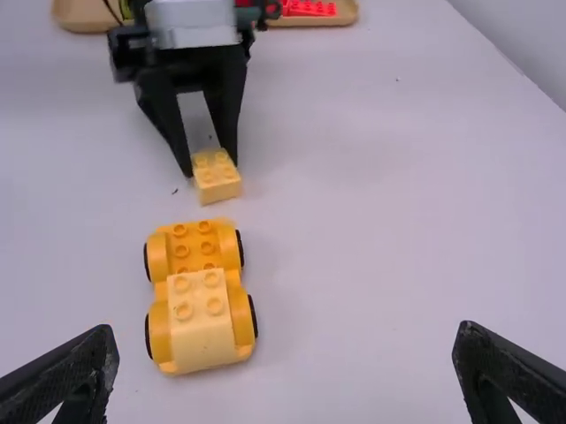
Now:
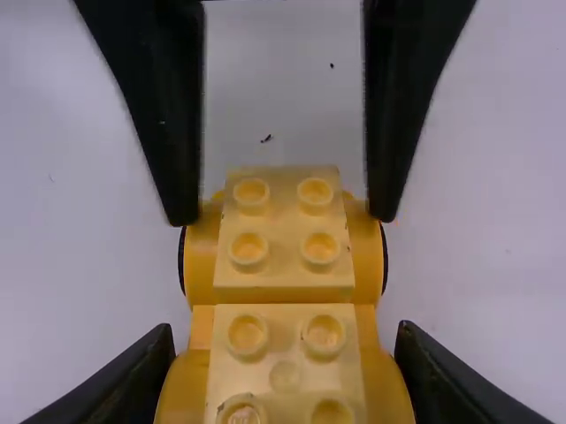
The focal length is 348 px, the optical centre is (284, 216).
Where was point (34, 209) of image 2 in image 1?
[43, 253]
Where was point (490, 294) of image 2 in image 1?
[299, 256]
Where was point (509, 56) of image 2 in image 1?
[319, 118]
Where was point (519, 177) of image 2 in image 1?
[318, 194]
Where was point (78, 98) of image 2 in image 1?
[48, 177]
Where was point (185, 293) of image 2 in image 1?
[150, 280]
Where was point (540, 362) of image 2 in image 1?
[319, 282]
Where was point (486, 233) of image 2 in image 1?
[299, 227]
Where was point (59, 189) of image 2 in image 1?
[55, 239]
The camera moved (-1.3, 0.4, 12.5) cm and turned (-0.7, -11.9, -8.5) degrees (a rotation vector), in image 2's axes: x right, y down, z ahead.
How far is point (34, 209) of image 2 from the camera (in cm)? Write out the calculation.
Match in image 1: (43, 253)
Lens distortion: small
Corrected for the turn = (43, 253) rotated by (0.7, 11.9, 8.5) degrees = (136, 218)
Disparity in x = 136 - 34 = 102 px
Pixels from centre = 136 - 284 = -148 px
Depth = (focal length · move right - pixels from centre · move ahead) / disparity = (348 · (-1.3) - (-148) · 12.5) / 102 = (-452.4 - (-1850)) / 102 = 1397.6 / 102 = 13.7 cm
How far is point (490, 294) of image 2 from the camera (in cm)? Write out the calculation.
Match in image 1: (299, 256)
Lens distortion: small
Corrected for the turn = (299, 256) rotated by (0.7, 11.9, 8.5) degrees = (367, 260)
Disparity in x = 367 - 490 = -123 px
Pixels from centre = 367 - 284 = 83 px
Depth = (focal length · move right - pixels from centre · move ahead) / disparity = (348 · (-1.3) - 83 · 12.5) / (-123) = (-452.4 - 1037.5) / (-123) = -1489.9 / (-123) = 12.1 cm
